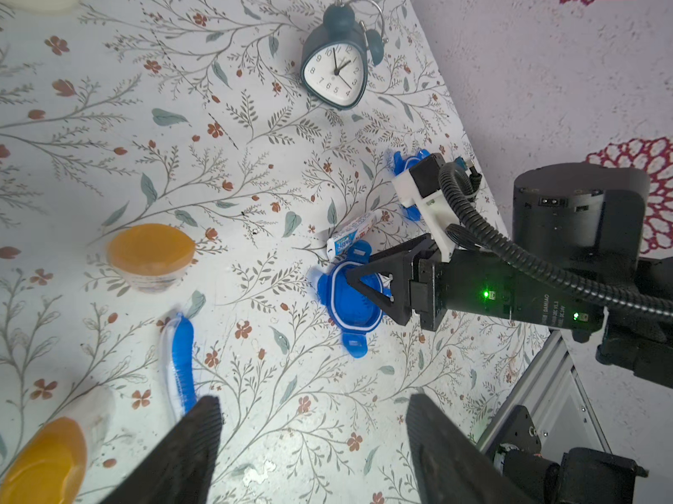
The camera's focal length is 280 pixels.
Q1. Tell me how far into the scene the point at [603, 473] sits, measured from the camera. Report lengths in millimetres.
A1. 333 mm

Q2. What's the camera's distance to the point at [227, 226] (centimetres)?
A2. 27.8 cm

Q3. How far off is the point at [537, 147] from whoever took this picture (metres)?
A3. 0.530 m

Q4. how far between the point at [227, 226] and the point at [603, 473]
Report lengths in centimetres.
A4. 48.2 cm

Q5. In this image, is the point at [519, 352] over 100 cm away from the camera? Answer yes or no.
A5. No

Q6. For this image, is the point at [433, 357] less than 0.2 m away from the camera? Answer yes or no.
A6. No

